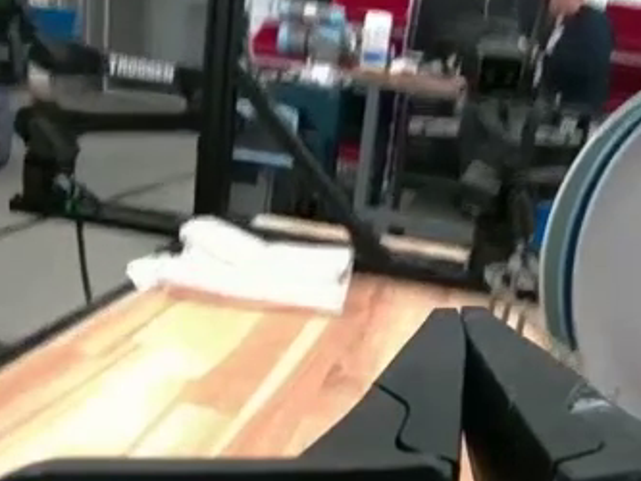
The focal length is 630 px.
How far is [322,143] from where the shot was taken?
2657 millimetres

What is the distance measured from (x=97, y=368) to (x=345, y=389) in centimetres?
19.2

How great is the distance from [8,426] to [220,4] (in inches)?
20.03

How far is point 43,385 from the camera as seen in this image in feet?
1.555

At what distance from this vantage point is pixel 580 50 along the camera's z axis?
8.667 feet

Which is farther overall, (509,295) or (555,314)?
(509,295)

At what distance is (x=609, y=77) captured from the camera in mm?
2695

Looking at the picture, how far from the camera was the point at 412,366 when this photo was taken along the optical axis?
0.079m

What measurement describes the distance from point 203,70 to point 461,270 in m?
0.395

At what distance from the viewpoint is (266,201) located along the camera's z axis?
2.863 metres

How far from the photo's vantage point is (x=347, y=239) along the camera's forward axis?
82.8 centimetres

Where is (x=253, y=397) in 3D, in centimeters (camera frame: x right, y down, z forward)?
(-4.9, 11.8, 48.1)

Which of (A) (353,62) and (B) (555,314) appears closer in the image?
(B) (555,314)

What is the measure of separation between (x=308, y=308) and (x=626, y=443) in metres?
0.588

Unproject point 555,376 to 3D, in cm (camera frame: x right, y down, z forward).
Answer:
(2.9, 1.7, 7.5)

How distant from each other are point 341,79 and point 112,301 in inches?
84.46

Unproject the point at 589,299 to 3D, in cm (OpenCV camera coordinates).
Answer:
(17.4, 3.8, 38.3)

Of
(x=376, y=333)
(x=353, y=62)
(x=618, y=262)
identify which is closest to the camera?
(x=618, y=262)

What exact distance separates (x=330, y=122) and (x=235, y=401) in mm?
2227

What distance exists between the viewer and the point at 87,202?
0.888m

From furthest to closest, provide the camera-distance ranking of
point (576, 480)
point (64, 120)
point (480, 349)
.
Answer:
point (64, 120)
point (480, 349)
point (576, 480)

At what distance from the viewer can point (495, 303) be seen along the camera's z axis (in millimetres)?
701

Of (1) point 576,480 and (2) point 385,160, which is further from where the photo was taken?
(2) point 385,160
